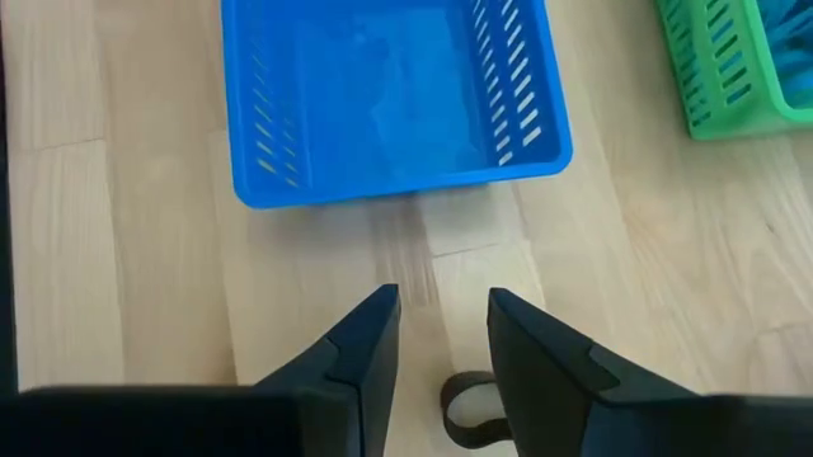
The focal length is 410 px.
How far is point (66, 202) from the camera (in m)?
0.188
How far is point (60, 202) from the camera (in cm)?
18.8
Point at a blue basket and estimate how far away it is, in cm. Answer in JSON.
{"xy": [396, 97], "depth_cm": 20.0}
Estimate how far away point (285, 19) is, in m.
0.199
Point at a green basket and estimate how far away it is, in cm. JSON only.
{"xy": [734, 105], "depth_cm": 16.4}
